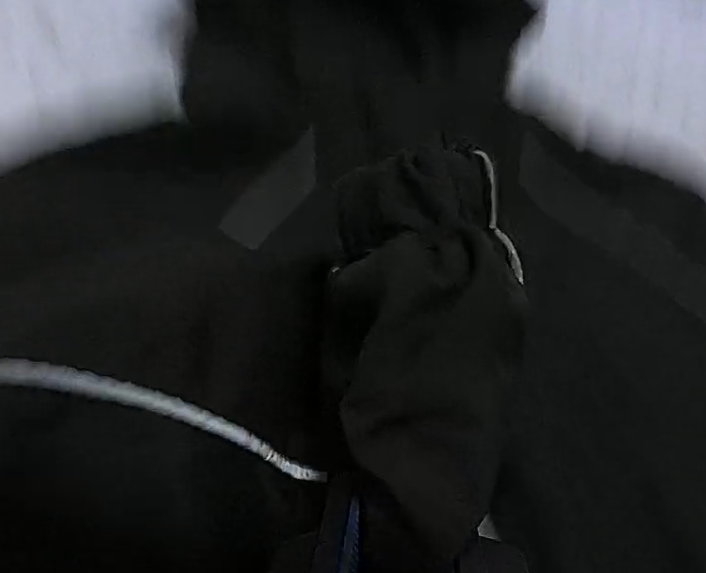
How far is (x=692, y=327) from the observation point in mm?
226

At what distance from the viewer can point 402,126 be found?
0.288 m

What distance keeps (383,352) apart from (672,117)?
1.559 ft

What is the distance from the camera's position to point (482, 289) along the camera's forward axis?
0.392ft

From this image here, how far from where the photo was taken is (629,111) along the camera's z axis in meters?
0.442

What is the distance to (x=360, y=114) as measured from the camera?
0.945 ft

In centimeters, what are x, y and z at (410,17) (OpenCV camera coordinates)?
(3.8, -19.7, 38.9)

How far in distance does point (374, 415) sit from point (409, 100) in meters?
0.240

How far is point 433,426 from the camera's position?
104 mm

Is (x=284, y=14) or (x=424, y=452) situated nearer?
(x=424, y=452)

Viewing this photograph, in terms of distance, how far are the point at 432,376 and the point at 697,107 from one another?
1.755ft

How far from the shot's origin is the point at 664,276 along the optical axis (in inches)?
9.75

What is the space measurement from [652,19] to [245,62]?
0.581 m

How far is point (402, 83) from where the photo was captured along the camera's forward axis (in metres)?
0.319

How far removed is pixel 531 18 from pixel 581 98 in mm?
83

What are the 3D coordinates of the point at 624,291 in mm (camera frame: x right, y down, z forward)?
(118, 1, 234)

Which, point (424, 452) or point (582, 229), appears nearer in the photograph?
point (424, 452)

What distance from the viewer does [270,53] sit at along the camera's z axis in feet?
1.010

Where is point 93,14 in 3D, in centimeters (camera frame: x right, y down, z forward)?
(-19.7, -20.5, 37.0)

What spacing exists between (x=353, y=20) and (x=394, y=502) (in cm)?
34.5
